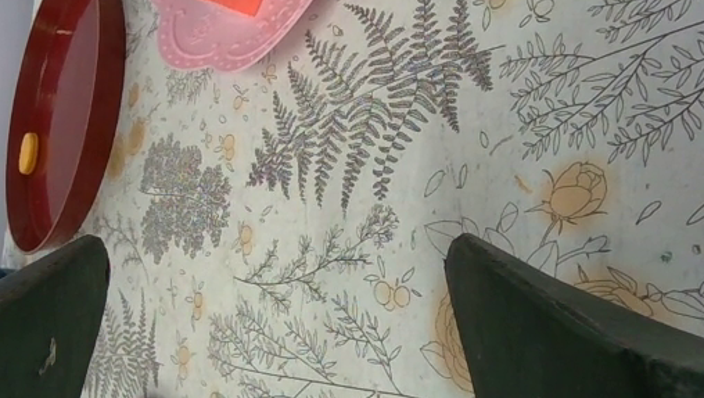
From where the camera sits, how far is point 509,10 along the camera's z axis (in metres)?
0.219

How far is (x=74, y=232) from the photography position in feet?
1.700

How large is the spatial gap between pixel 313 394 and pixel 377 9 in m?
0.175

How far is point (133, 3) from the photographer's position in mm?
492

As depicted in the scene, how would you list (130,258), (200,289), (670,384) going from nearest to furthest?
(670,384), (200,289), (130,258)

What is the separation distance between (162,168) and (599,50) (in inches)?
11.90

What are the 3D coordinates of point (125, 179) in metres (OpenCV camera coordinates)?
(-0.181, -0.015, 0.459)

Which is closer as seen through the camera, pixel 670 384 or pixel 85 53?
pixel 670 384

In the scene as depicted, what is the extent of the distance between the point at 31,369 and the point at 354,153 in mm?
187

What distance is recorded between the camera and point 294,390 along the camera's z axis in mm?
282

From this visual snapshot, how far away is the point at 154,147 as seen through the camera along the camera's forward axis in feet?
1.393

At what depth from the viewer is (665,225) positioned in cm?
17.6

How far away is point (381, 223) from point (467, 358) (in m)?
0.116

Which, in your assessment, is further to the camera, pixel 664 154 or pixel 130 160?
pixel 130 160

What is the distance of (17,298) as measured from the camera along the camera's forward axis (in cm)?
9.5

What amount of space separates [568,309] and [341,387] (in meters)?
0.177

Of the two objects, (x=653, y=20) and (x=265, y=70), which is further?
(x=265, y=70)

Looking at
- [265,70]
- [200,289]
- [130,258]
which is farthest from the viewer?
[130,258]

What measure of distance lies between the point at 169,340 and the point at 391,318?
0.191m

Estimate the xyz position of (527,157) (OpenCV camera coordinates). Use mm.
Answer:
(58, -14, 209)

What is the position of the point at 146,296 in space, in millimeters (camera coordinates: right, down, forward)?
(-144, 68, 407)

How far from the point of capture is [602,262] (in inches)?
7.36

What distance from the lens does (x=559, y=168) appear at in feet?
0.656
